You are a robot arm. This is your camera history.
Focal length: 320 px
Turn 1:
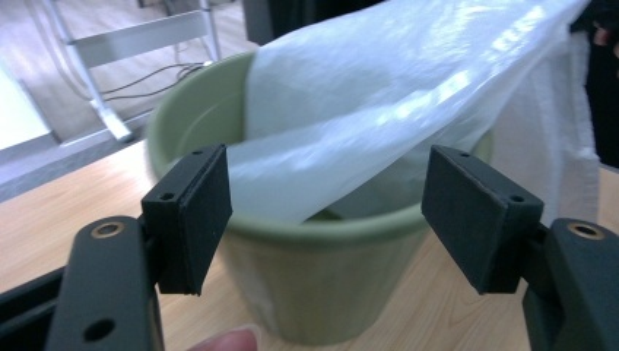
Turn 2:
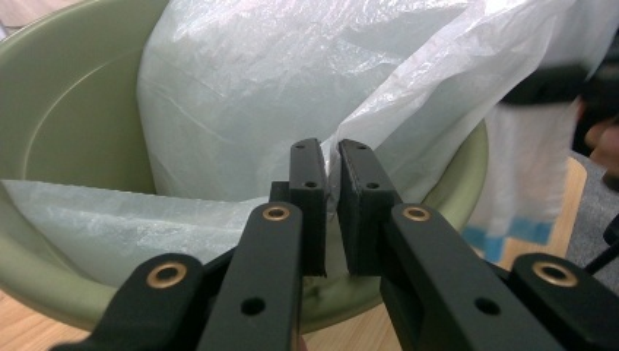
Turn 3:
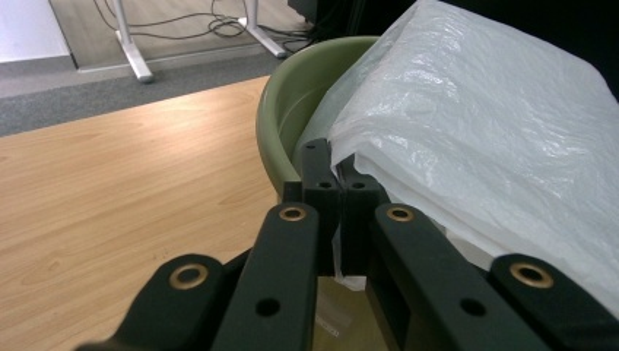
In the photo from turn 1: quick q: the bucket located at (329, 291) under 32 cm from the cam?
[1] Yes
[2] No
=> 1
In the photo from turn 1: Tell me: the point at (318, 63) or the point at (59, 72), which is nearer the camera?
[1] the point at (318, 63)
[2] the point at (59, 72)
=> 1
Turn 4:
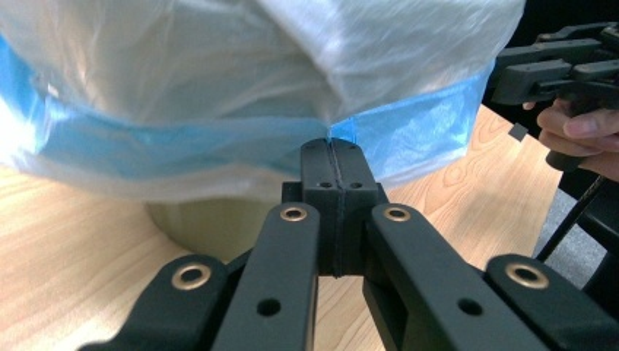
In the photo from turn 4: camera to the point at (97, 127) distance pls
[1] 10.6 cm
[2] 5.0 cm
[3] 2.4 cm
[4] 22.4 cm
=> 1
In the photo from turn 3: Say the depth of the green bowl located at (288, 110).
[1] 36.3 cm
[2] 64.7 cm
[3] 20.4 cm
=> 3
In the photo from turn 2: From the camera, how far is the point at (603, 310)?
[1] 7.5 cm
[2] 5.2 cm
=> 2
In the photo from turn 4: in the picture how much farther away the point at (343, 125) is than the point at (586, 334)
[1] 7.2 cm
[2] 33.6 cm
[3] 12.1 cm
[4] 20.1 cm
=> 1
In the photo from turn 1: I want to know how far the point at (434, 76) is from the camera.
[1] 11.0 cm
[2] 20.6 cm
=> 2
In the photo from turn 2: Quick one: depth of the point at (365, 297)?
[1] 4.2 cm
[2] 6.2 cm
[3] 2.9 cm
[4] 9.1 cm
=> 4
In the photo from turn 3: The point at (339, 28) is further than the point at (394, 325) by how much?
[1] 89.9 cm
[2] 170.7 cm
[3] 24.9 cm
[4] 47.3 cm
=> 2
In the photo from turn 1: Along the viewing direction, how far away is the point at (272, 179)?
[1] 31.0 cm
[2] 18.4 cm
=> 2
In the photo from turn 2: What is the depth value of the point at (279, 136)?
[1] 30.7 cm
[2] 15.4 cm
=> 2
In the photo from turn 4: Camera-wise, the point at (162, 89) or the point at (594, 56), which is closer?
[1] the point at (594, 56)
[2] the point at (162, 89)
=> 2
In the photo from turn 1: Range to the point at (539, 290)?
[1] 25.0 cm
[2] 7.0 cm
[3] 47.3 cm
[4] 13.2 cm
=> 2
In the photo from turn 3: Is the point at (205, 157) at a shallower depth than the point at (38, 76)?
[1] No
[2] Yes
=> 2
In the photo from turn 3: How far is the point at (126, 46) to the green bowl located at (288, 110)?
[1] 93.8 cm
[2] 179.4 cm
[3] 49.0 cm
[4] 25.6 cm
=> 2
